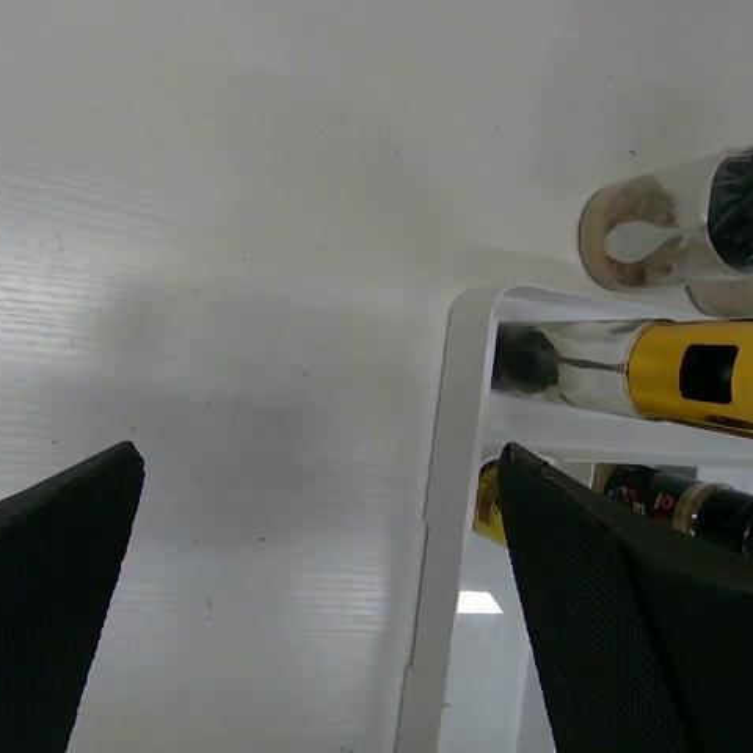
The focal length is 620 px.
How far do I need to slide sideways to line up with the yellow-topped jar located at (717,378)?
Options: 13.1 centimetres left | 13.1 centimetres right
13.1 centimetres right
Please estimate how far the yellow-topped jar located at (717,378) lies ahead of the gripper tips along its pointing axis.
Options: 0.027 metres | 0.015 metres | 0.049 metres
0.049 metres
